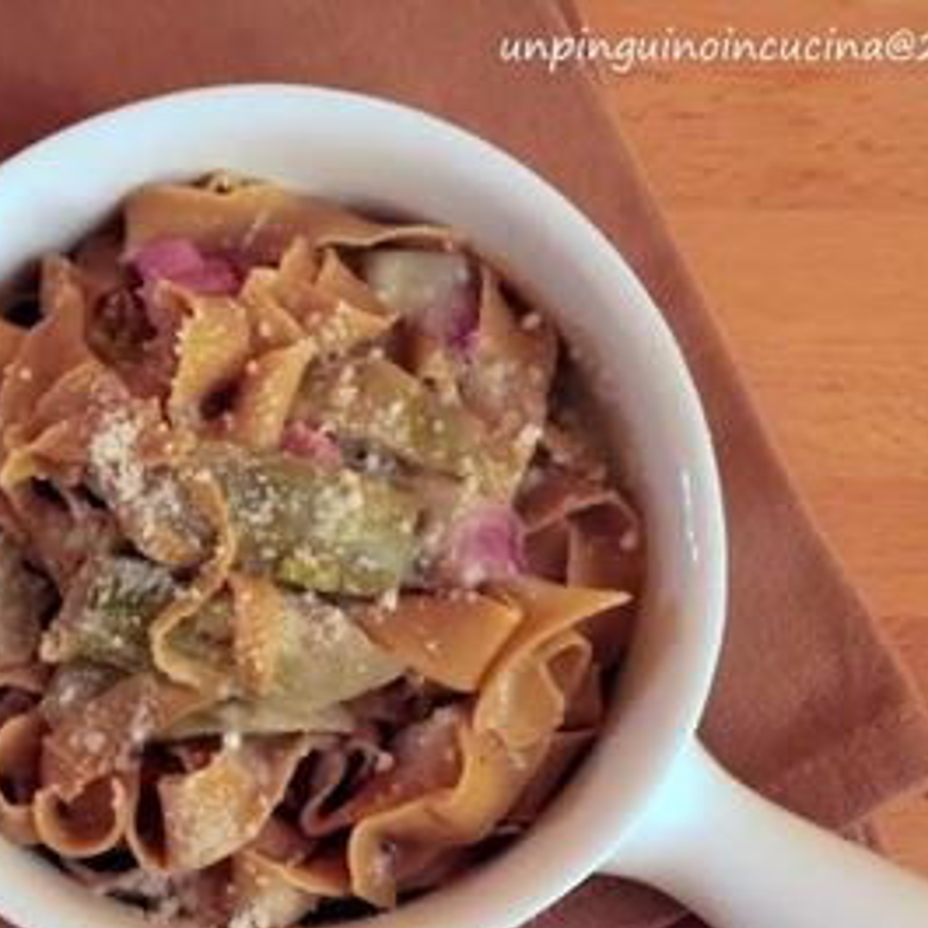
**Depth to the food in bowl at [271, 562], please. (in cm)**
Estimated at 55.0 cm.

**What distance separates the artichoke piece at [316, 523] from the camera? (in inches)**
It's 21.5 in away.

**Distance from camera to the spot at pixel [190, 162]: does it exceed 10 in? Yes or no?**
Yes

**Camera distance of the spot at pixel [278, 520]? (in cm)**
54.8 cm from the camera.

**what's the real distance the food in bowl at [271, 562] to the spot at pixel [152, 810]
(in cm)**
About 4.8 cm, straight-line.

